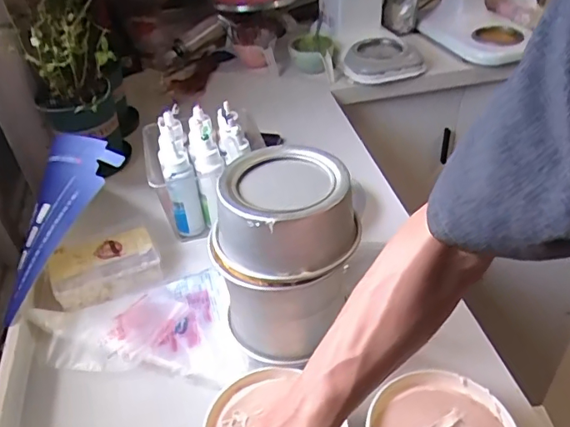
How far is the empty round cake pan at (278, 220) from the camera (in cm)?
56.9
